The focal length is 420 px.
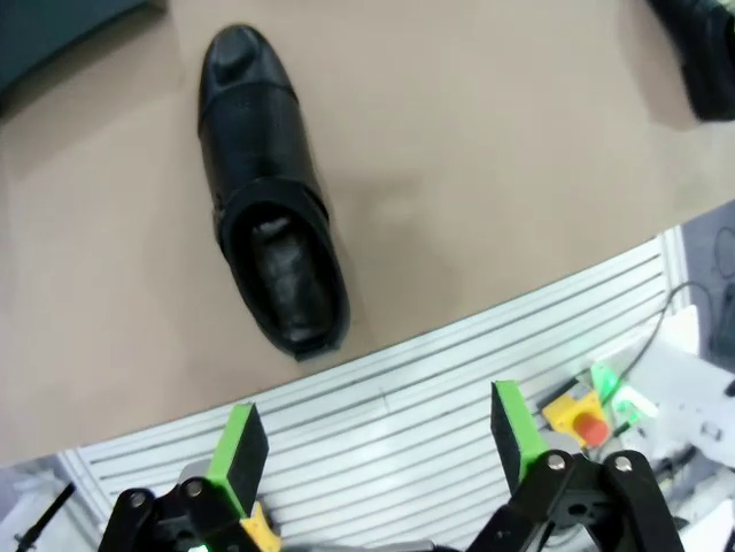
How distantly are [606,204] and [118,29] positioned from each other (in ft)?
1.695

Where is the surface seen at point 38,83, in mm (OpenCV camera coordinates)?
(-339, -205, 286)

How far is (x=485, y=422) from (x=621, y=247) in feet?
0.995

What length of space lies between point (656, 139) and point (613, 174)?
85mm

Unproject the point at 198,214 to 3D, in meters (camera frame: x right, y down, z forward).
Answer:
(-0.150, -0.061, 0.334)

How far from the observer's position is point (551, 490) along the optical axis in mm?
83

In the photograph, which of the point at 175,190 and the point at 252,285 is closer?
the point at 252,285

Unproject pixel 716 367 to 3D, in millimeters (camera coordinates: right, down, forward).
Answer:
(489, 117, 442)

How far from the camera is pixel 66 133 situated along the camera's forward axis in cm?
30.2

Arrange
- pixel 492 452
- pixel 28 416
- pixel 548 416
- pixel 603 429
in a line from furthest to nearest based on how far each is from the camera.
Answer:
pixel 492 452 > pixel 548 416 > pixel 603 429 > pixel 28 416

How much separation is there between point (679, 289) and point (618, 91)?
379 millimetres

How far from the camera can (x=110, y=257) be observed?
0.328 m

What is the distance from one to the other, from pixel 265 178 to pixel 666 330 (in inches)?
25.13

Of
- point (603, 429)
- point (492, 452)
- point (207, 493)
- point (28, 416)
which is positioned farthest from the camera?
point (492, 452)

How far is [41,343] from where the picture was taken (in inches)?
13.00

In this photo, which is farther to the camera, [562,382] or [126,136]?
[562,382]

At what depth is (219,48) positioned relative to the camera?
11.03 inches

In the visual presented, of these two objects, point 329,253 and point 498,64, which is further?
point 498,64

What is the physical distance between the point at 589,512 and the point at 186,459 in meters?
0.563

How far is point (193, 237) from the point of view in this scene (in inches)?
13.24

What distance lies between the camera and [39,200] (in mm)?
308

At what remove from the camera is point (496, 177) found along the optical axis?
36.0 cm

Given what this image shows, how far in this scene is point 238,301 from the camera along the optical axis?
1.149 ft
